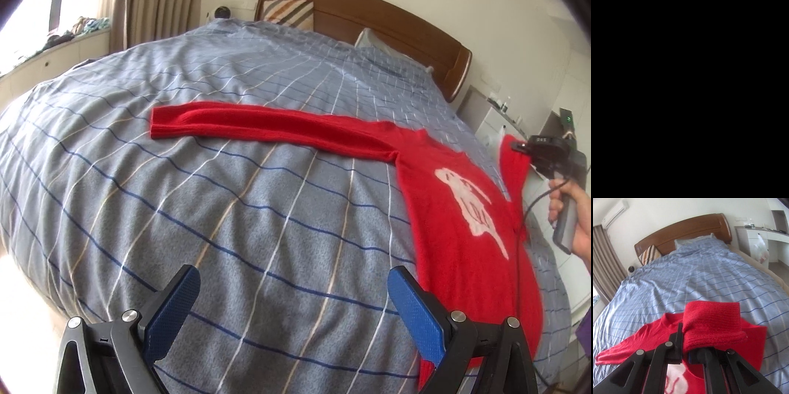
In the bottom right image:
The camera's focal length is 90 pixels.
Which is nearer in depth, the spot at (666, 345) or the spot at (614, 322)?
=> the spot at (666, 345)
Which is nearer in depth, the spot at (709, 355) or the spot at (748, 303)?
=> the spot at (709, 355)
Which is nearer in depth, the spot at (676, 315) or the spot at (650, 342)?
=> the spot at (650, 342)
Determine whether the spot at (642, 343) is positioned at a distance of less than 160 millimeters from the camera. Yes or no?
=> no
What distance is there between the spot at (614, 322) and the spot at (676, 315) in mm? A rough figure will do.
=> about 448 millimeters
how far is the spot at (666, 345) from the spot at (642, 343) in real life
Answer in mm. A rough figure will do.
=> about 292 millimeters
